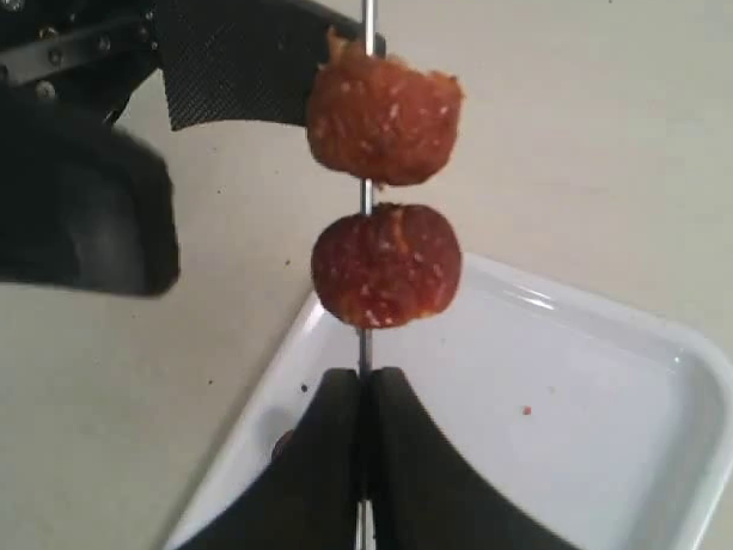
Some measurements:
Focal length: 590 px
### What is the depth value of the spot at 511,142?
Close to 0.292 metres.

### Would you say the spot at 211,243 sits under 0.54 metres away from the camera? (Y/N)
Y

